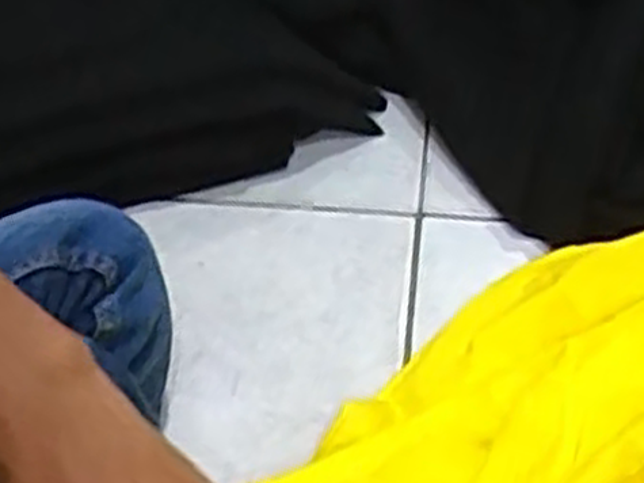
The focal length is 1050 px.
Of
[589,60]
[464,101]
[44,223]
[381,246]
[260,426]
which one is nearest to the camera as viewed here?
[44,223]

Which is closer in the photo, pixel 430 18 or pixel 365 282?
pixel 365 282

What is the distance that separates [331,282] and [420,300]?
0.192ft

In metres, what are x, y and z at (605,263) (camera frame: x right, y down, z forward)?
(0.174, 0.013, 0.658)

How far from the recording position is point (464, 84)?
0.911m

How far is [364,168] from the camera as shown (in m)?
0.797

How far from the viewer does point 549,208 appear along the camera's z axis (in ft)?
3.018

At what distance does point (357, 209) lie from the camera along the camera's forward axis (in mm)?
759

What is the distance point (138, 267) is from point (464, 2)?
427mm

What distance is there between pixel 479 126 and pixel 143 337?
46.3 centimetres

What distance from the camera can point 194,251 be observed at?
0.724 m

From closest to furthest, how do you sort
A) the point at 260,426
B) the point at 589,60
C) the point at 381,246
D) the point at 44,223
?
the point at 44,223
the point at 260,426
the point at 381,246
the point at 589,60

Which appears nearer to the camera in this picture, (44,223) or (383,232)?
(44,223)

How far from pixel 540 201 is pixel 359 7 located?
23.1 centimetres

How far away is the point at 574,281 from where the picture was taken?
652mm

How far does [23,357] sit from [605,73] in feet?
1.895

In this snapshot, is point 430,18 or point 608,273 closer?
point 608,273

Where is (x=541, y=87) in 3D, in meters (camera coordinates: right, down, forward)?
(0.180, -0.126, 0.866)

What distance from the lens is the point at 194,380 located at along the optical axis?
2.161 ft

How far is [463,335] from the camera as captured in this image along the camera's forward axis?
2.114 feet

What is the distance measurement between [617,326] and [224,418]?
0.786 feet

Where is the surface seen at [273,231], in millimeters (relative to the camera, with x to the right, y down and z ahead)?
(-34, -7, 735)

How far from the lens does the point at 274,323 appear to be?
2.165ft
